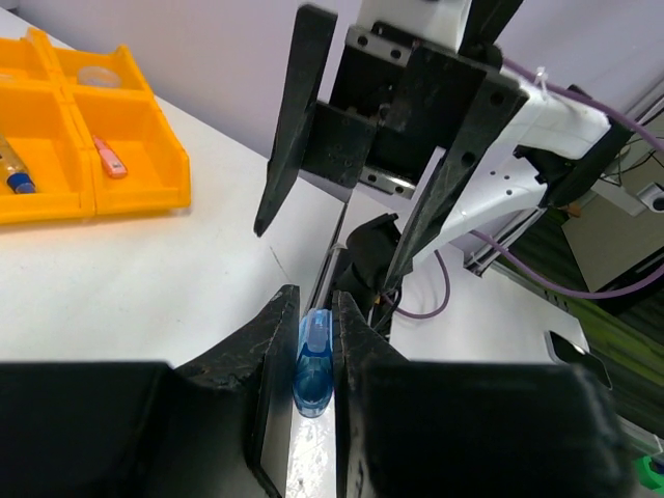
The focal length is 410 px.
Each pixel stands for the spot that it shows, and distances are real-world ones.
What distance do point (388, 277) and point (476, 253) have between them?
679 mm

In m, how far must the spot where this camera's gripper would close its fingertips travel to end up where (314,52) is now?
0.14

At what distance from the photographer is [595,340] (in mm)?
2650

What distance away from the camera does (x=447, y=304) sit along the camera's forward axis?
0.74 meters

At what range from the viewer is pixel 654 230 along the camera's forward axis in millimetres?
2891

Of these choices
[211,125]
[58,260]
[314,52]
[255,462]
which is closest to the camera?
[255,462]

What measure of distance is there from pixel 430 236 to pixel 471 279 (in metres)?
0.64

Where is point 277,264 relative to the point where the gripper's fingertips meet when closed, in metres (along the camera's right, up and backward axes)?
(-0.075, 0.000, -0.456)

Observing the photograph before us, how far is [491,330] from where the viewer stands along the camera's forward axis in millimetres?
748

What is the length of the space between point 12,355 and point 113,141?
356 millimetres

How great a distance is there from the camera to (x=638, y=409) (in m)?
2.36

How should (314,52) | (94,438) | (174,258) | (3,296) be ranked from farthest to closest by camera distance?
1. (174,258)
2. (3,296)
3. (314,52)
4. (94,438)

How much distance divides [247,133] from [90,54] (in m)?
0.28

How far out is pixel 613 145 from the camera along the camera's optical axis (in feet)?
1.51

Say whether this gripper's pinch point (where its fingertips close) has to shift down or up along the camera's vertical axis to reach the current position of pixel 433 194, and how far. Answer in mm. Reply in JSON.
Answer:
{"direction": "up", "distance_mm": 48}

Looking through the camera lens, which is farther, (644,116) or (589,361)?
(589,361)

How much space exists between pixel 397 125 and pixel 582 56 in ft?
1.75

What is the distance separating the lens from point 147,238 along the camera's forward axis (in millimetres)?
527

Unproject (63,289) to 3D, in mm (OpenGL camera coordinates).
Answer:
(-287, -40, -431)

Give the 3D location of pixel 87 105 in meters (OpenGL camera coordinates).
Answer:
(-0.330, 0.199, -0.545)

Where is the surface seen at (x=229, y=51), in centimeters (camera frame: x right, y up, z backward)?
(-17.8, 35.1, -70.6)

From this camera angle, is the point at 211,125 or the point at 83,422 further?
the point at 211,125

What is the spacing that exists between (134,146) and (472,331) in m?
0.64

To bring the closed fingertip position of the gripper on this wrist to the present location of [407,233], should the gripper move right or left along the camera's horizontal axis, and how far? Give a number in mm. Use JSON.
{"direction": "right", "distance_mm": 46}

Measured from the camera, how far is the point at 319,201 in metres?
0.76

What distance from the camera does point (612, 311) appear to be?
3.13 metres

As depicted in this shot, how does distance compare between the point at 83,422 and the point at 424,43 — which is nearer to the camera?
the point at 83,422
